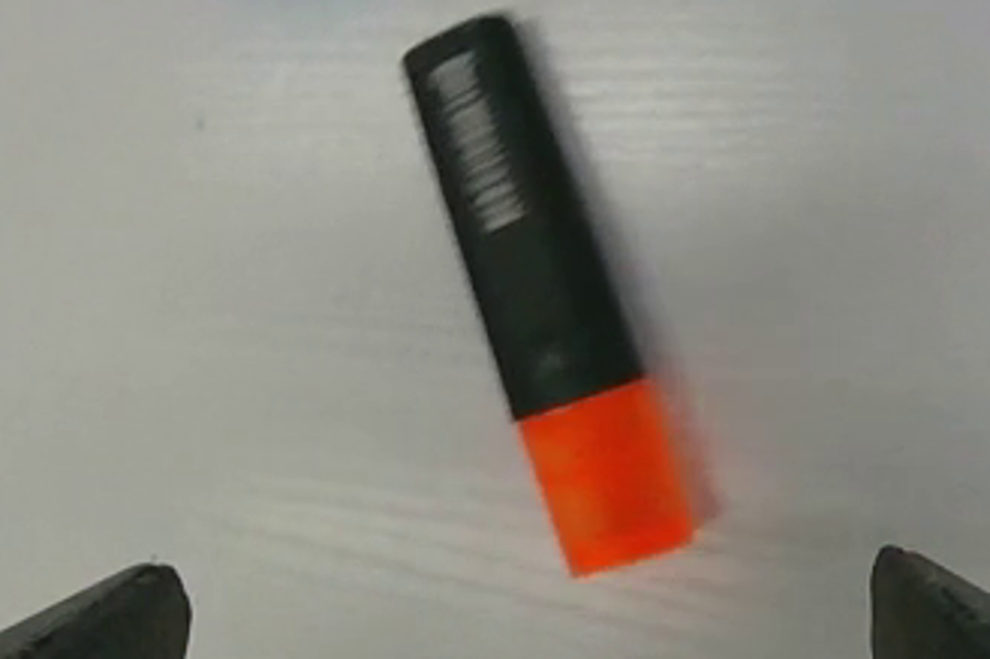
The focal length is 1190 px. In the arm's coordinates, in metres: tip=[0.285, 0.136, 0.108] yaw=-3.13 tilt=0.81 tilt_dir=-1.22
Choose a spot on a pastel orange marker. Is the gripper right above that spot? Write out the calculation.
Pastel orange marker: pixel (582, 398)
Where the gripper would land: (671, 484)
Error right in the image ≈ -0.016 m
Error up in the image ≈ 0.016 m
Image right, in the arm's axes = (cos(yaw), sin(yaw)) = (cos(-3.13), sin(-3.13)) = (-1.000, -0.012)
Image up, in the arm's axes = (-sin(yaw), cos(yaw)) = (0.012, -1.000)
Move = error right × image right + error up × image up = -0.016 × (-1.000, -0.012) + 0.016 × (0.012, -1.000) = (0.016, -0.016) m
Goal = tip + move = (0.285, 0.136) + (0.016, -0.016) = (0.301, 0.120) m
Distance to move = √(0.016² + (-0.016)²) = 0.023 m
Lined up (within 0.02 m)? 0.023 ≥ 0.02, so no
